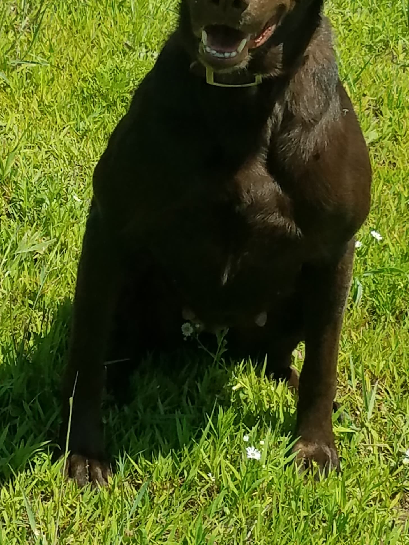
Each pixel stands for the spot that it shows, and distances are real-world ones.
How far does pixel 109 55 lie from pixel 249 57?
2047 millimetres

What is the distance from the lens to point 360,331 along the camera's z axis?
3.39 meters

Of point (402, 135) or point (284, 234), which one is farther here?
point (402, 135)

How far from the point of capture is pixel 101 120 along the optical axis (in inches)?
160

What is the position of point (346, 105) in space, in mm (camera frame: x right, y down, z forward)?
(364, -428, 2796)

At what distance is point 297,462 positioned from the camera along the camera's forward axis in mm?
2870

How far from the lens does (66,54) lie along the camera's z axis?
4327 millimetres

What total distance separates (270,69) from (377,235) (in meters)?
1.20

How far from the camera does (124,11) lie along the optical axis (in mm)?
4594

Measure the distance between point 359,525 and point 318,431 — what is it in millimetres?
340

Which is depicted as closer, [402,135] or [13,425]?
[13,425]

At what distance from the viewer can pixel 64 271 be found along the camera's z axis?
335 cm

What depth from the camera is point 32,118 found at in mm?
4021

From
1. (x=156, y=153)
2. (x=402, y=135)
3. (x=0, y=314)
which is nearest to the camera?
(x=156, y=153)

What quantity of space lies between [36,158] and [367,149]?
4.31 feet

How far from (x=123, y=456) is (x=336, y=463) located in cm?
58

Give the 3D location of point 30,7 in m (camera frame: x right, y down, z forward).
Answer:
(-0.72, -1.09, 4.45)

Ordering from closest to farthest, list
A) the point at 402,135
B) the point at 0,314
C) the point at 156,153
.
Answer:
1. the point at 156,153
2. the point at 0,314
3. the point at 402,135

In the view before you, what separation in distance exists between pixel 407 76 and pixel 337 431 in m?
2.18

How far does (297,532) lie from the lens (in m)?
2.57

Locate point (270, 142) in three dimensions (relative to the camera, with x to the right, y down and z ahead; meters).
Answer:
(0.16, -0.31, 2.60)

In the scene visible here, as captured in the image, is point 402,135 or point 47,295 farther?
point 402,135

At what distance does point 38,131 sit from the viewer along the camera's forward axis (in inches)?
155
